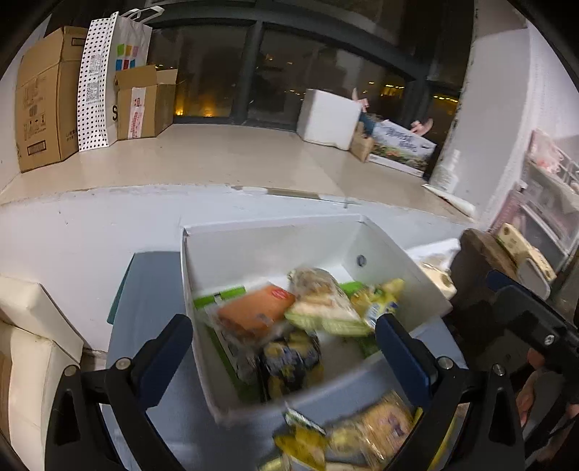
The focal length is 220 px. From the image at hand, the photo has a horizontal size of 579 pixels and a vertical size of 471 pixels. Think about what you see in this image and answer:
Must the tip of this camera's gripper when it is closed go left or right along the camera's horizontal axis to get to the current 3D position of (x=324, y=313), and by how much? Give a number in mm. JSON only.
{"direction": "right", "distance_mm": 37}

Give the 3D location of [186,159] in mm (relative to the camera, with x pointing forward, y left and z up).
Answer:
(375, 193, 178)

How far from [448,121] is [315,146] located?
0.60 meters

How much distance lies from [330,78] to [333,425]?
0.98 m

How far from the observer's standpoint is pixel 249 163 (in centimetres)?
40.5

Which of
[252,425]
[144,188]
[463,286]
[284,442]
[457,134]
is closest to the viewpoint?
[284,442]

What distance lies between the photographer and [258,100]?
0.68 meters

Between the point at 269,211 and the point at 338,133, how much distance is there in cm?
46.7

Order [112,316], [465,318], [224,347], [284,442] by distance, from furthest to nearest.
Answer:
[465,318] > [112,316] > [224,347] > [284,442]

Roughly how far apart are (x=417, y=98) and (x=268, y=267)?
3.291 feet

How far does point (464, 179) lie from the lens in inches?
21.87

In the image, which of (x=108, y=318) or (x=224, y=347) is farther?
(x=108, y=318)

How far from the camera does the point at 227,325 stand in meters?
0.23

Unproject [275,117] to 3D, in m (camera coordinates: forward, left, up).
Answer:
(0.741, 0.040, 0.510)

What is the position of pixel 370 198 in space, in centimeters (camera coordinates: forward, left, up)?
(39.7, -16.2, 10.1)

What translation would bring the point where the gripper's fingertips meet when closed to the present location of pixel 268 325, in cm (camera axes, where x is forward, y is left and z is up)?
(10.5, 1.9, -4.7)

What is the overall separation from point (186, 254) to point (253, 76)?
0.71 m

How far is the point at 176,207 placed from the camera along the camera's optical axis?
31.0 centimetres

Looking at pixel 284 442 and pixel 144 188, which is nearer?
pixel 284 442

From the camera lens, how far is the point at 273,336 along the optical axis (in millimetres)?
223

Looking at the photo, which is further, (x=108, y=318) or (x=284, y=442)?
(x=108, y=318)

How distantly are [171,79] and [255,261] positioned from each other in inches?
28.28

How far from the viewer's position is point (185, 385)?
0.20m

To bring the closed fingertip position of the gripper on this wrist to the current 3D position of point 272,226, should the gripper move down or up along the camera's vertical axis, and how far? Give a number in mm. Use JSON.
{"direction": "up", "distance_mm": 67}

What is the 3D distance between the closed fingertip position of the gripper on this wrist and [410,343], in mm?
75

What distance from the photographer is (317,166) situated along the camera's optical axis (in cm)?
46.8

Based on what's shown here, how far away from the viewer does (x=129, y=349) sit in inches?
8.41
